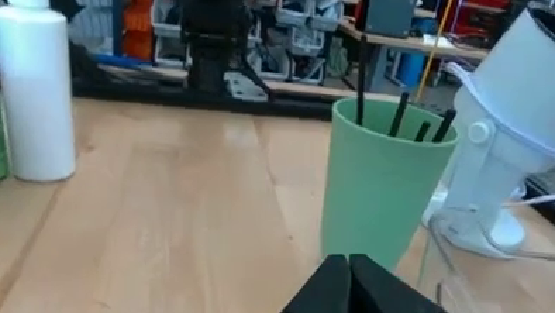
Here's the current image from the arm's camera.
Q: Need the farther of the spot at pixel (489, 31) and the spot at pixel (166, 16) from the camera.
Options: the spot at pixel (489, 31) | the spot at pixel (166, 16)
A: the spot at pixel (489, 31)
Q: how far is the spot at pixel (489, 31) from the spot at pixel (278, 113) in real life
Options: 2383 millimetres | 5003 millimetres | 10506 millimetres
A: 2383 millimetres
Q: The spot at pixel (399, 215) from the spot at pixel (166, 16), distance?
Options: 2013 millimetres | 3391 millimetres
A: 2013 millimetres
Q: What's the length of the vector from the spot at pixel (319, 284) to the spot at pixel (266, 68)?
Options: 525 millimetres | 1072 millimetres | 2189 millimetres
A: 2189 millimetres
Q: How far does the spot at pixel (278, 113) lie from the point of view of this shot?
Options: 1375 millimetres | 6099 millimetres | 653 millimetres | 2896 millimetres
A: 653 millimetres
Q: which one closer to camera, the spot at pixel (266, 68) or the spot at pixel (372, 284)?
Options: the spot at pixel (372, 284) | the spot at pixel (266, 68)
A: the spot at pixel (372, 284)
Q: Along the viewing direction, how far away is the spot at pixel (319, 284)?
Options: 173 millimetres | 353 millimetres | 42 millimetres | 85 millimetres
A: 85 millimetres
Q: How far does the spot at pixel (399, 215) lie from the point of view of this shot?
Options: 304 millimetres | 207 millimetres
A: 304 millimetres
